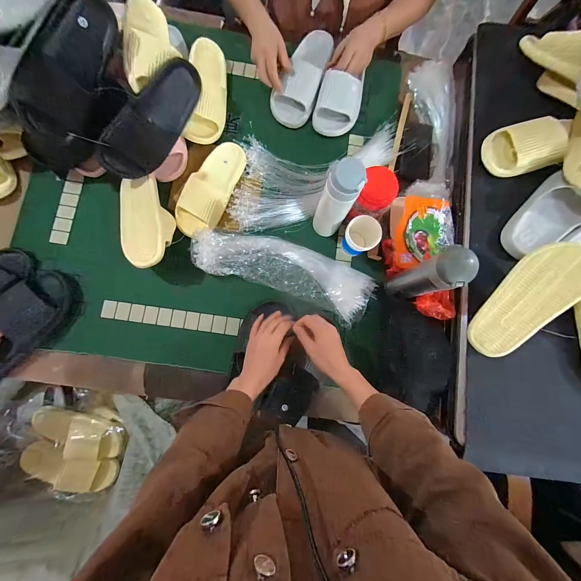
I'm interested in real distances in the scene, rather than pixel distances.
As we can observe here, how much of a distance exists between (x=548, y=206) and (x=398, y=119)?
0.41 meters

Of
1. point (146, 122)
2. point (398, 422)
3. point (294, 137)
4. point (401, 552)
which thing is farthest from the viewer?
point (294, 137)

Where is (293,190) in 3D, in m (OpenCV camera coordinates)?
(0.008, -0.252, 0.680)

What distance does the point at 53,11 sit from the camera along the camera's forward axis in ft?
1.51

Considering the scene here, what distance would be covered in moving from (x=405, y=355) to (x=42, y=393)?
1.02m

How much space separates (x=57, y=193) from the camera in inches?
25.20

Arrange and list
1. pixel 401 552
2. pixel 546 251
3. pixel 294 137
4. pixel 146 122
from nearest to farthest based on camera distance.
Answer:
pixel 401 552 → pixel 546 251 → pixel 146 122 → pixel 294 137

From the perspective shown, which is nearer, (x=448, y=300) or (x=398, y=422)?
(x=398, y=422)

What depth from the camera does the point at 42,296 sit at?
0.58 meters

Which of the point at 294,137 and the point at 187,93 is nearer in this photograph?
the point at 187,93

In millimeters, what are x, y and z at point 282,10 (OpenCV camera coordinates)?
(-23, -806, 775)

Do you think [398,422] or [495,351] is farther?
[495,351]

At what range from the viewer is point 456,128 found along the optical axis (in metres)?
0.68

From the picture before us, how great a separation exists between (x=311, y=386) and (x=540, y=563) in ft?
1.32

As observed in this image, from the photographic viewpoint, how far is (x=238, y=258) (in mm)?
617

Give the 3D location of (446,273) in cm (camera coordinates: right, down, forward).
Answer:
(25.6, -2.8, 44.1)

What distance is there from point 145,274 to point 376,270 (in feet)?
1.80

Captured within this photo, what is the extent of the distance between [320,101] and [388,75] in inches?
7.81

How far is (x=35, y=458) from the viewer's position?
75.1 cm

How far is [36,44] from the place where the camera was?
46.8 cm

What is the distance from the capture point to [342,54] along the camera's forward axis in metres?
0.64

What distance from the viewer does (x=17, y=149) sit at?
2.216ft

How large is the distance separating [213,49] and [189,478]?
2.851 ft
